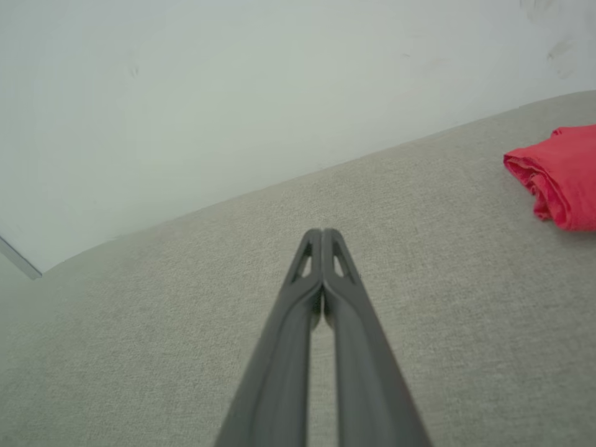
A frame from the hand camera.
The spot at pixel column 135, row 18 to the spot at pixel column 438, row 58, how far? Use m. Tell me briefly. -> roughly 0.559 m
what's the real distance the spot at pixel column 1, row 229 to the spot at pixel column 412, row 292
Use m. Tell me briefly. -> approx 1.217 m
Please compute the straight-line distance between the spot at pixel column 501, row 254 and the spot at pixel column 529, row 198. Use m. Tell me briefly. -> The distance is about 0.073 m.
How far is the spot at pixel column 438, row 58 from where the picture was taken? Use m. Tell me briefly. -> Roughly 0.522 m.
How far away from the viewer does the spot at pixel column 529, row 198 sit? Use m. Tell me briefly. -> Roughly 0.243 m from the viewpoint.
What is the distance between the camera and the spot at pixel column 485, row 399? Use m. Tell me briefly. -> Approximately 0.154 m.
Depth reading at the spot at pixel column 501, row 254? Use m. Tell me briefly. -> Close to 0.212 m.
